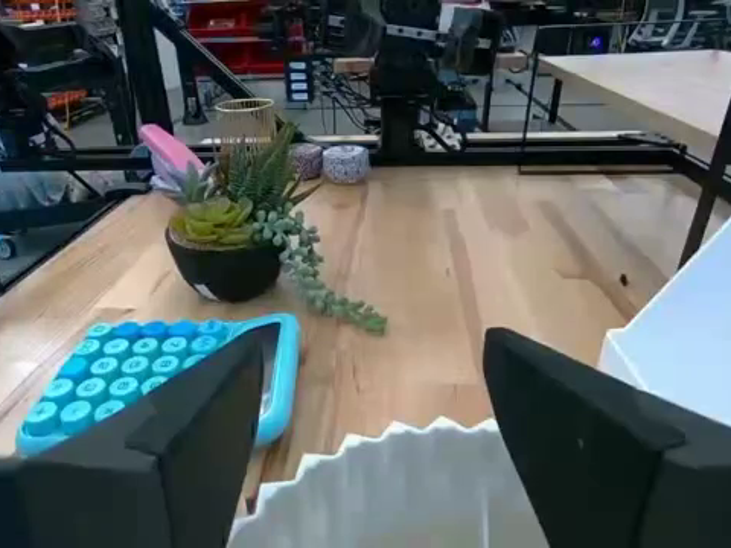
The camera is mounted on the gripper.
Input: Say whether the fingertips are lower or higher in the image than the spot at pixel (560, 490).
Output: higher
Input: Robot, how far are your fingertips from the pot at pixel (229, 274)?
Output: 295 mm
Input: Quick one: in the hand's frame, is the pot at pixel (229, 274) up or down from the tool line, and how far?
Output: down 81 mm
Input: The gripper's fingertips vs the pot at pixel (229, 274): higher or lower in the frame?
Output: lower
